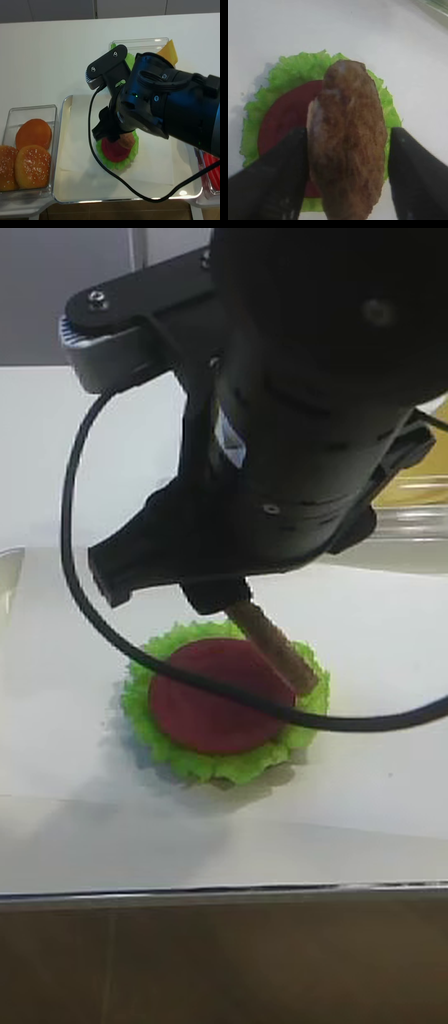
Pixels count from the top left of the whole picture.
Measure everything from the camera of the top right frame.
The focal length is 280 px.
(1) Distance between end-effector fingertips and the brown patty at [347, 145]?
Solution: 0.014 metres
